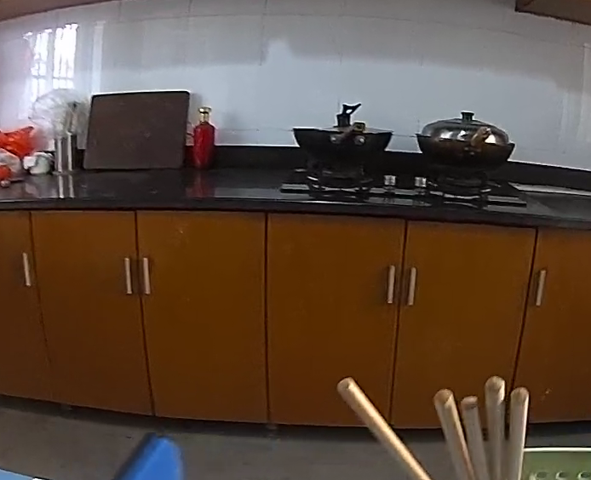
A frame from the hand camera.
**Tell me how much more distant the spot at (88,33) is than the spot at (510,447).
A: 0.93 metres
B: 1.71 metres**
B

**Guess how far the spot at (516,222) is from the lens.
A: 1.36 metres
B: 0.72 metres
C: 0.38 metres
D: 0.20 metres**
A

**Estimate the camera's range to the spot at (311,180).
A: 2.45 metres
B: 1.66 metres**
B

**Need depth of the spot at (255,132) from the camera.
A: 2.94 metres
B: 4.45 metres
C: 1.94 metres**
C

**In this picture, how far from the camera is the spot at (2,151)?
A: 1.88 metres
B: 2.74 metres
C: 4.00 metres**
A

**Tell me how far it is between the spot at (2,151) and the spot at (311,180).
A: 2.66 metres
B: 5.45 metres
C: 11.17 metres
D: 1.30 metres**
D

**The spot at (88,33) to the spot at (516,222), how far?
A: 2.96 metres
B: 8.18 metres
C: 1.78 metres
D: 4.92 metres**
C

**Does the spot at (519,81) sit beyond the 0.8 metres mark from the camera?
A: Yes
B: No**
A

